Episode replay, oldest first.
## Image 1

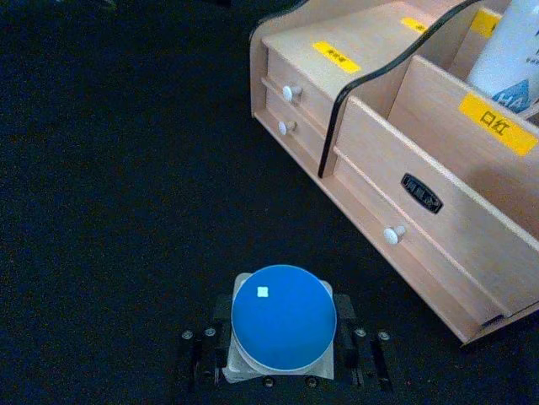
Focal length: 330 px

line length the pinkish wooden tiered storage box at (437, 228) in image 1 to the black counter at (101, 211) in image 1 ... 25.0 cm
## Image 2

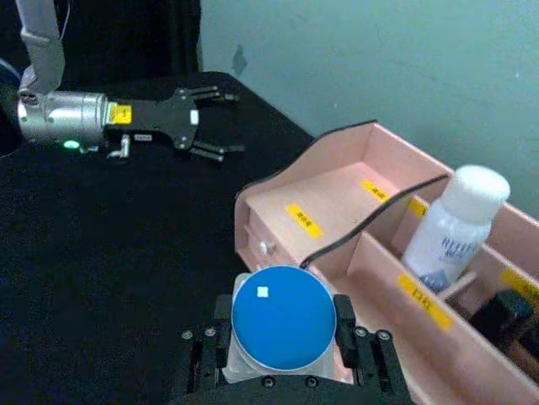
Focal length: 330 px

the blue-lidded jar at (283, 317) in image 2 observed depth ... 14.9 cm
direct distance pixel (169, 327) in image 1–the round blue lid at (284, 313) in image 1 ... 10.4 cm
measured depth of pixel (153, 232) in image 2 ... 41.5 cm
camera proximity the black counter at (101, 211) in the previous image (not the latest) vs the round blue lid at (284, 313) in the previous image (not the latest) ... the round blue lid
